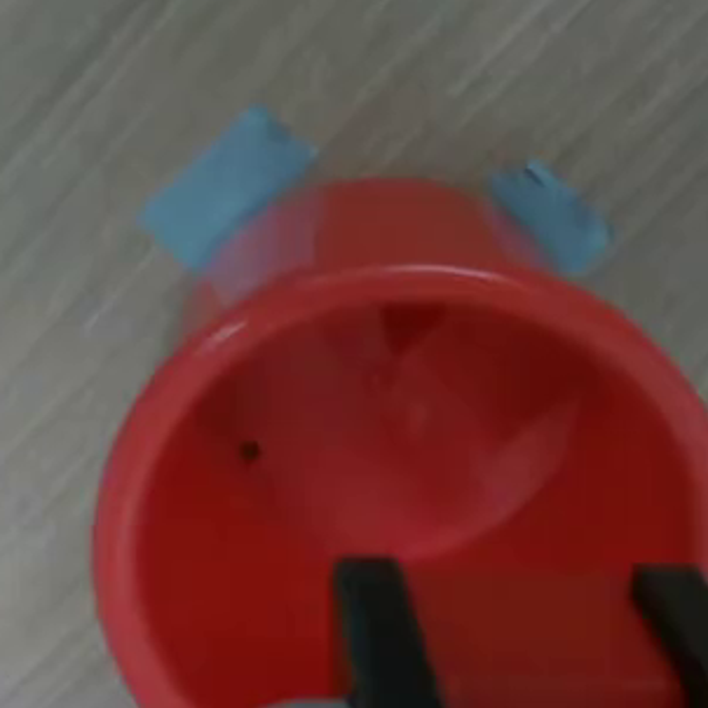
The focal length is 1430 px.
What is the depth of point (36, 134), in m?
0.272
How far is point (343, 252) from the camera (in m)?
0.210
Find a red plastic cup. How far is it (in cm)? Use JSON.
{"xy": [383, 383], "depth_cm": 27.5}
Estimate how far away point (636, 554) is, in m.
0.234
